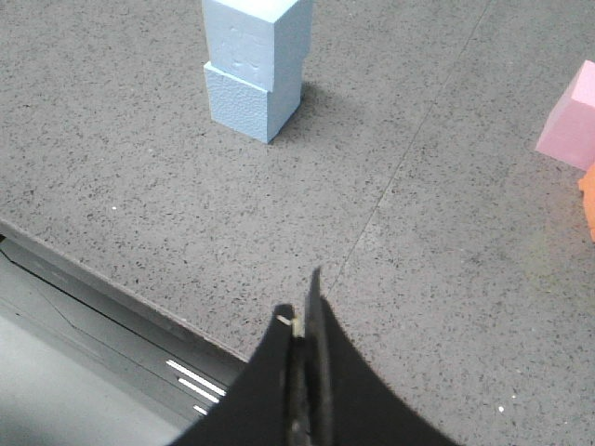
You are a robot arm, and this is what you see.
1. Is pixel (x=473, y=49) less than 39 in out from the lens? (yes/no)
Yes
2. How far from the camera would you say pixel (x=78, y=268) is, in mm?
~332 mm
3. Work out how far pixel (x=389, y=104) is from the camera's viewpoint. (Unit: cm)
~44.2 cm
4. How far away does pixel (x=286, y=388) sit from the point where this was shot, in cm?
~7.9 cm
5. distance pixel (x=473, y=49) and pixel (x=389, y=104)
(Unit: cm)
~13.7 cm
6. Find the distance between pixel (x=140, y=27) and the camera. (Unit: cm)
~48.9 cm
